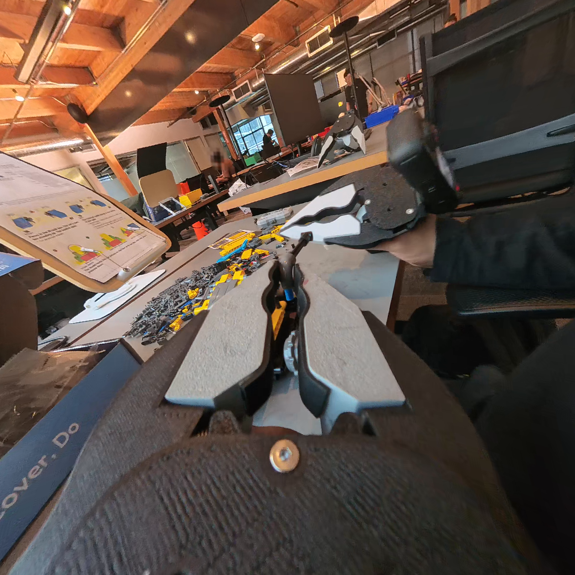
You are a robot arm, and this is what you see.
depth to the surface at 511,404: 168 mm.
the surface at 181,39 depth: 3796 mm.
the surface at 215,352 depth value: 77 mm.
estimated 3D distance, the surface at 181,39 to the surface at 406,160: 5540 mm.
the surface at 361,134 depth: 701 mm.
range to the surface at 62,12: 2839 mm.
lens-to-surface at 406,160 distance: 176 mm.
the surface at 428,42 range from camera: 783 mm.
